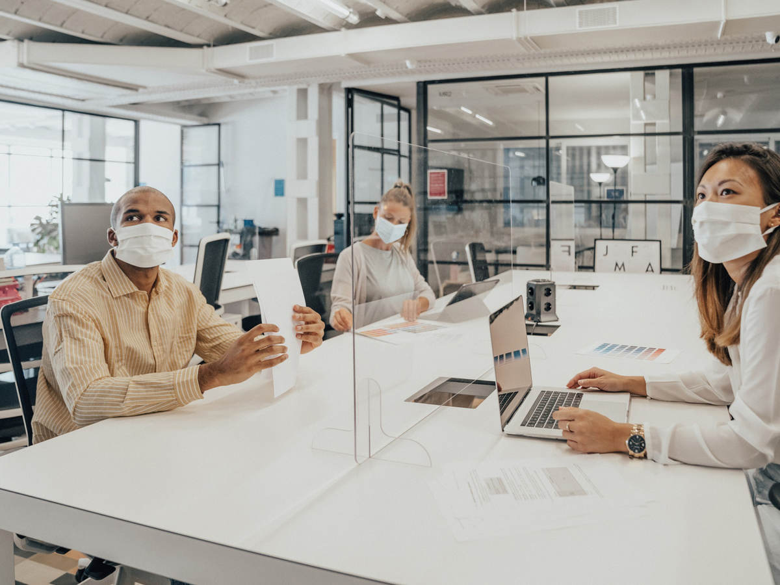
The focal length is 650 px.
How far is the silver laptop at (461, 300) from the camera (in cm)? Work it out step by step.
Edge pixels: (426, 318), (498, 279)
Physical size ≈ 21.4 cm
Apparent size = √((498 - 426)² + (318 - 279)²) = 82 px
Distance = focal length × physical size / apparent size = 650 × 21.4 / 82 = 169.6 cm
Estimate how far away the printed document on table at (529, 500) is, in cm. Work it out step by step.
Edge pixels: (443, 515), (641, 490)
Physical size ≈ 32.1 cm
Apparent size = √((641 - 443)² + (515 - 490)²) = 200 px
Distance = focal length × physical size / apparent size = 650 × 32.1 / 200 = 104.3 cm
